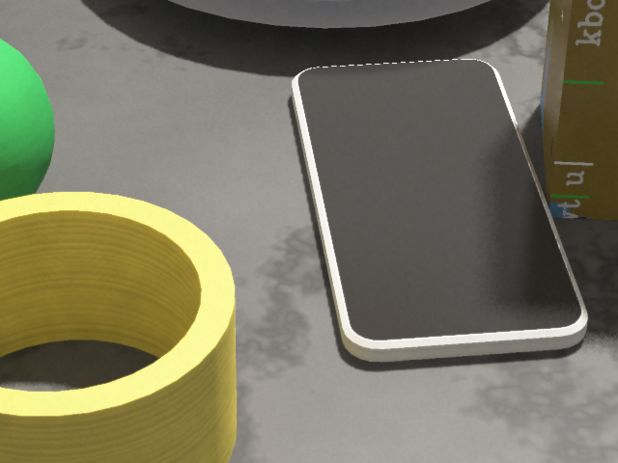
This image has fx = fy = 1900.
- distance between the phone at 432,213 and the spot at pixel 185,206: 8.0 cm
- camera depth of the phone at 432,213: 60.3 cm
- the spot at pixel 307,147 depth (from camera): 63.3 cm
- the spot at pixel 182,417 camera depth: 48.9 cm
